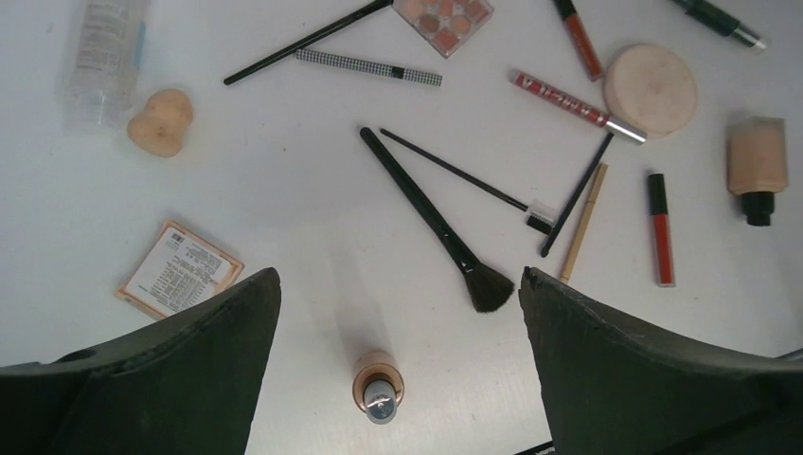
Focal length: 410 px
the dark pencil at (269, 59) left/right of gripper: left
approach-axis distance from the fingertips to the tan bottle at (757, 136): 22 cm
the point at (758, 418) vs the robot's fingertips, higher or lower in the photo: lower
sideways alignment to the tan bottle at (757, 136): right 32 cm
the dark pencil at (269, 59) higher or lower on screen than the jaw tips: higher
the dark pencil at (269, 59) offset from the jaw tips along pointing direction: 26 cm
